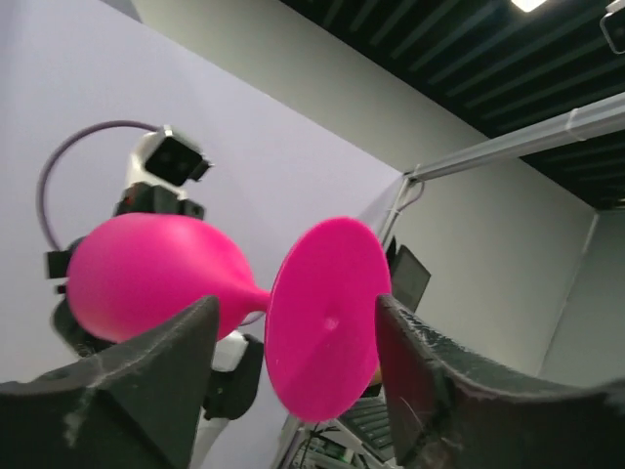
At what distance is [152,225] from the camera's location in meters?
0.19

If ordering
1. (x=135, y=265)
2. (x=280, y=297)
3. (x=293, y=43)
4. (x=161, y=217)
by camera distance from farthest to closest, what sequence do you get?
(x=293, y=43), (x=161, y=217), (x=135, y=265), (x=280, y=297)

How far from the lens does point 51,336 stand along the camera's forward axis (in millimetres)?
779

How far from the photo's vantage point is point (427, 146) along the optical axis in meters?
2.56

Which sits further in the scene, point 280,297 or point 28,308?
point 28,308

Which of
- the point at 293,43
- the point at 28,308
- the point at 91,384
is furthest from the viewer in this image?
the point at 293,43

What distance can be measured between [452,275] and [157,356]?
2833mm

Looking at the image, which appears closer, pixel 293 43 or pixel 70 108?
pixel 70 108

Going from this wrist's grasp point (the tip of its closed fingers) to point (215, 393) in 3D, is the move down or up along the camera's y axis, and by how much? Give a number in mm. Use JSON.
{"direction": "down", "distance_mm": 195}

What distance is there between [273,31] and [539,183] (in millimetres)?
2218

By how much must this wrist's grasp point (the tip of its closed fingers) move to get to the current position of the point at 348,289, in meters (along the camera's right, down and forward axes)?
(0.020, -0.005, -0.005)

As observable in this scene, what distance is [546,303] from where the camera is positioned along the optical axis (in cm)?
295.9

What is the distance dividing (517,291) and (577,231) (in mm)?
742

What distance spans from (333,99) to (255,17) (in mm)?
658

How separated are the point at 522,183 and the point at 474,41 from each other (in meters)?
1.29

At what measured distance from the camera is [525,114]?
7.672 ft

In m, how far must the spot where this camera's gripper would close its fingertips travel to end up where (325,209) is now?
0.77

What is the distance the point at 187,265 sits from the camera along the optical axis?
0.18 m

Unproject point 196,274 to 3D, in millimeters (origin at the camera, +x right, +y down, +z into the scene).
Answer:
(-56, 17, 176)

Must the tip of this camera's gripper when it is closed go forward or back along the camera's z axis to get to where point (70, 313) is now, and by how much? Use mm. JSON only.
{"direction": "forward", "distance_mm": 221}

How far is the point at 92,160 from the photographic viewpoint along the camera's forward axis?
785 mm

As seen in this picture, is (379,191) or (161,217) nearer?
(161,217)

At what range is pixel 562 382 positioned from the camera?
2.80 meters

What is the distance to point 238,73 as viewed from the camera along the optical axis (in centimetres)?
220.8

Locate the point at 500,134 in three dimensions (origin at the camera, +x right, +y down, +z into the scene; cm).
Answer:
(128.4, -72.6, 264.7)

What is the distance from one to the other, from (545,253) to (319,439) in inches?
105.07

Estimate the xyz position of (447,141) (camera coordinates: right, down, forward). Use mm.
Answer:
(896, -665, 2606)
